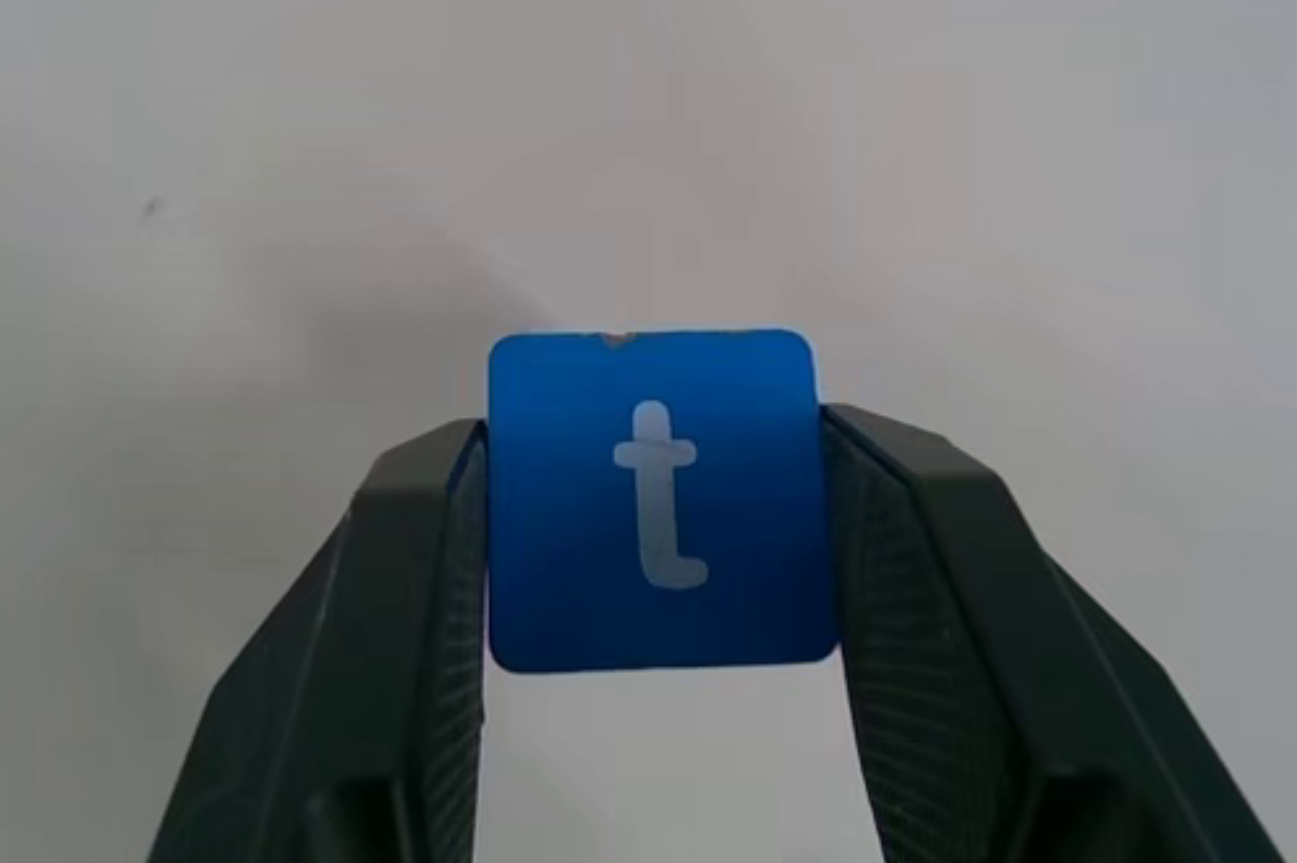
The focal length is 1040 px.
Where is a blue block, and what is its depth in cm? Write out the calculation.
Position in the image: (657, 526)
Opposite edges: (657, 333), (664, 665)
Apparent span = sqrt((664 - 657)^2 + (665 - 333)^2) = 332 px
Physical span: about 3.1 cm
Distance = focal length * physical span / apparent span = 1040 * 3.1 / 332 = 9.7 cm
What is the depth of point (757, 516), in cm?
9.4
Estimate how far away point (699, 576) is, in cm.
9.3
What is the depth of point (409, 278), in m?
0.148
